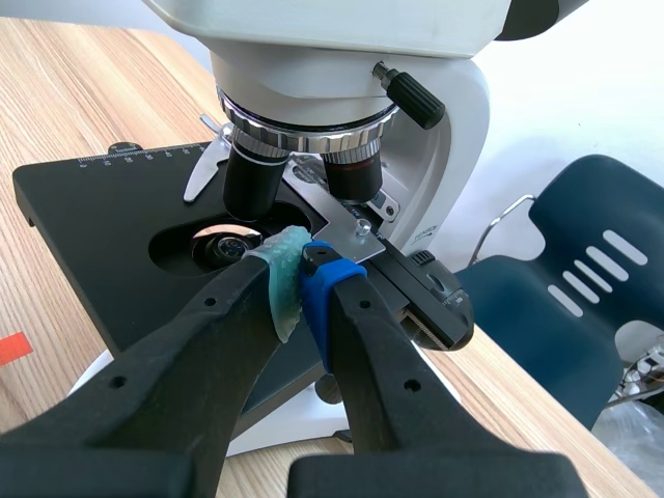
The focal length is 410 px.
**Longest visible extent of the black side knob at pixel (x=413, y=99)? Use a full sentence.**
Along its longest axis, the black side knob at pixel (x=413, y=99) measures 1 inch.

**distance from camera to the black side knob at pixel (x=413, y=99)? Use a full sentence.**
The distance from the camera to the black side knob at pixel (x=413, y=99) comes out to 5 inches.

